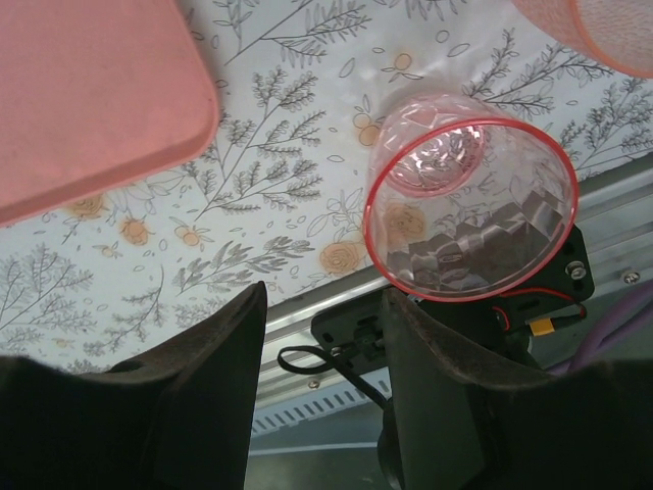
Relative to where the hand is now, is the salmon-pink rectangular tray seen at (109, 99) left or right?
Left
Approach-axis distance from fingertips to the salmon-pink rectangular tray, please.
Around 12.1 cm
